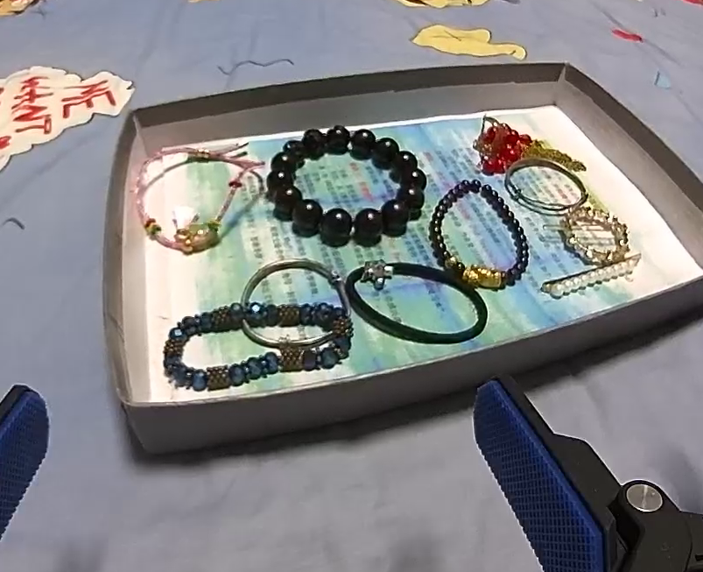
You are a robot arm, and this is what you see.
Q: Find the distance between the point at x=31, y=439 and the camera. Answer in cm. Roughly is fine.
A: 9 cm
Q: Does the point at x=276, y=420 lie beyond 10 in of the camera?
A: no
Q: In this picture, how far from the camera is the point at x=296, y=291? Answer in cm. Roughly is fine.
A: 23 cm
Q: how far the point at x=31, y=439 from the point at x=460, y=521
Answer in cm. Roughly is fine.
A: 13 cm
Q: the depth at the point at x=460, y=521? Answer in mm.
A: 168 mm
